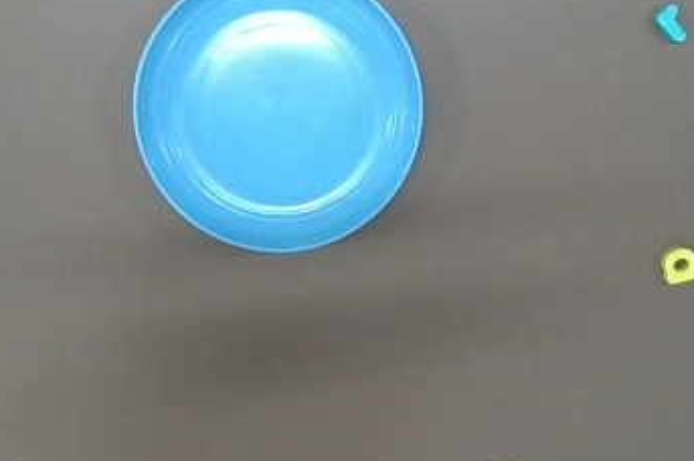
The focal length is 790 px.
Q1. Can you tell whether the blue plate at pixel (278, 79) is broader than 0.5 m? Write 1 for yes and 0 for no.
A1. 0

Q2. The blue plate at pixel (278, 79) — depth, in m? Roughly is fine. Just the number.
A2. 0.55

